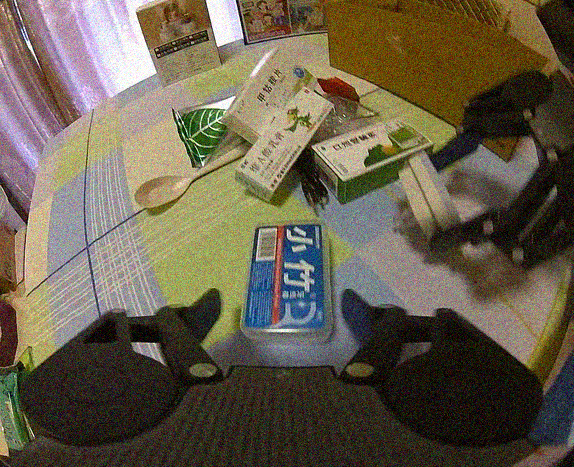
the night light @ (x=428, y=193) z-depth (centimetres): 14.7
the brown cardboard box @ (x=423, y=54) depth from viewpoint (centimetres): 24.6
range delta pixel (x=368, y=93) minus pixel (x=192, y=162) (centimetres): 7.3
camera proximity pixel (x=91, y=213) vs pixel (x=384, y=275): pixel (x=384, y=275)
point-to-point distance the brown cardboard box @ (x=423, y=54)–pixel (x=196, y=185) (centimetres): 31.7
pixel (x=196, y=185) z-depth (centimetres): 27.2
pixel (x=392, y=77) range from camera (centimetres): 31.5
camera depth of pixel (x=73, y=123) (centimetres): 45.2
